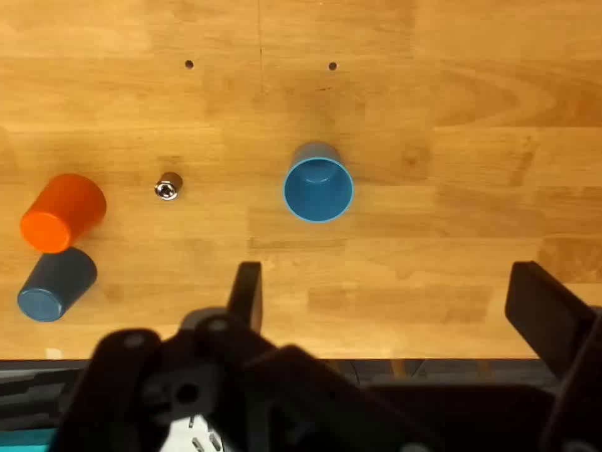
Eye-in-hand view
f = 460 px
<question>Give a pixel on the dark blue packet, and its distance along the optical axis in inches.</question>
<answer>I don't see the dark blue packet anywhere in the frame.</answer>
<question>Distance, the small metal cylinder seen at 170,186 to the point at 487,261?</question>
<answer>I get 16.9 in.</answer>
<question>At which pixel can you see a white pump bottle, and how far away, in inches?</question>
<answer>I don't see any white pump bottle in this image.</answer>
<question>Is an orange cup in the frame? (Y/N)</question>
<answer>Y.</answer>
<question>Find a wooden table and give the pixel.</question>
<answer>486,189</answer>
